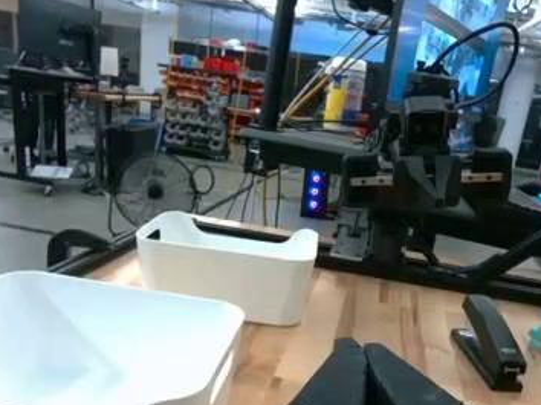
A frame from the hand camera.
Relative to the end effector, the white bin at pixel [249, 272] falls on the left.
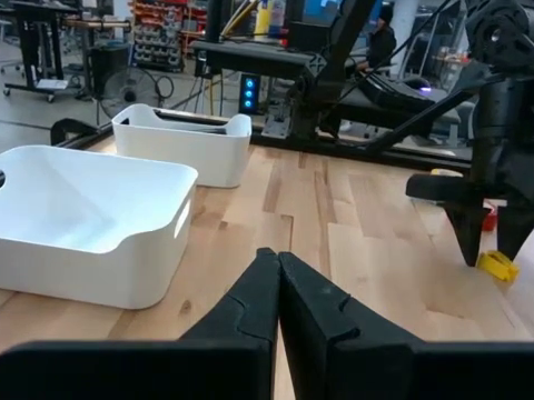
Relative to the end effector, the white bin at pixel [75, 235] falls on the left.
